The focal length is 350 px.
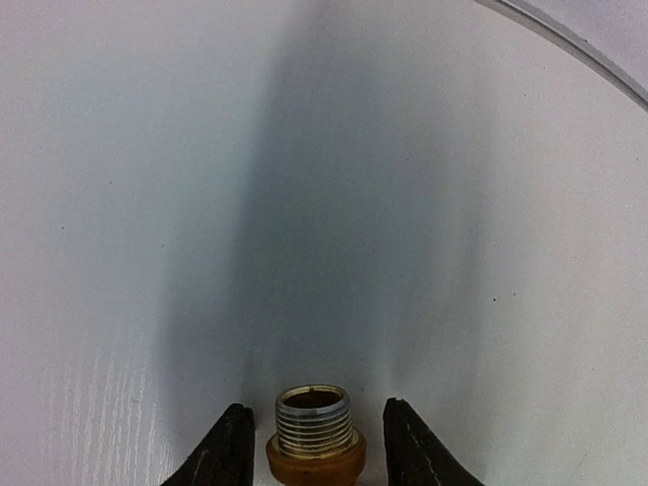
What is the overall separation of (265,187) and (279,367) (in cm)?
5.4

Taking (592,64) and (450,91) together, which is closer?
(450,91)

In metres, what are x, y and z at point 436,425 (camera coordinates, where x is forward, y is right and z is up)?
(0.104, 0.041, -0.063)

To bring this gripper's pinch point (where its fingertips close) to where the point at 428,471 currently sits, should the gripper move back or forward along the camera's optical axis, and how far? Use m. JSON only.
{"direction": "back", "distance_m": 0.034}

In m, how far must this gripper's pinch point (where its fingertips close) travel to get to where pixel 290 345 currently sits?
0.024

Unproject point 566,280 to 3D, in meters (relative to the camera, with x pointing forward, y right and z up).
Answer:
(0.115, 0.101, -0.015)

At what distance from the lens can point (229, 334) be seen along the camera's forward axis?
0.321ft

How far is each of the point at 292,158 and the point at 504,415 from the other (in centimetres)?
12.0

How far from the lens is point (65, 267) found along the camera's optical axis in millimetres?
92

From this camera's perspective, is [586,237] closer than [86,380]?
No

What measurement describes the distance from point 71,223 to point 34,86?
61 millimetres

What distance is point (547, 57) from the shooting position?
0.413 ft

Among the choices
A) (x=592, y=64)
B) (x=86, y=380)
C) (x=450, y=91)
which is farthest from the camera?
(x=592, y=64)

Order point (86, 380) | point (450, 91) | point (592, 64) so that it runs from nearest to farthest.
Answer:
point (86, 380), point (450, 91), point (592, 64)

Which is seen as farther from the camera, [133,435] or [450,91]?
[450,91]

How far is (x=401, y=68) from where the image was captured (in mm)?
113

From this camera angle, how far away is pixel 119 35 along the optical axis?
0.100 metres

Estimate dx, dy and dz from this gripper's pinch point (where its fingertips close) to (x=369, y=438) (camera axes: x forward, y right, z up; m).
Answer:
(0.007, 0.015, -0.012)

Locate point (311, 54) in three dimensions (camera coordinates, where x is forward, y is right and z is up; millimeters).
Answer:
(109, -2, 65)

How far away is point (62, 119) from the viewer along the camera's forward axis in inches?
3.74

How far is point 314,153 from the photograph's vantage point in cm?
10.5

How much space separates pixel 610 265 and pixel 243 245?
0.157 meters

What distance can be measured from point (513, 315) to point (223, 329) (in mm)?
99

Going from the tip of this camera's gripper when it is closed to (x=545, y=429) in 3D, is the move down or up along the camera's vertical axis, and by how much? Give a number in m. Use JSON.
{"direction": "down", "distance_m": 0.027}

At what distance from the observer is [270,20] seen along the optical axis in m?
0.108

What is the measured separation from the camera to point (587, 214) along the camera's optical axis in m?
0.120
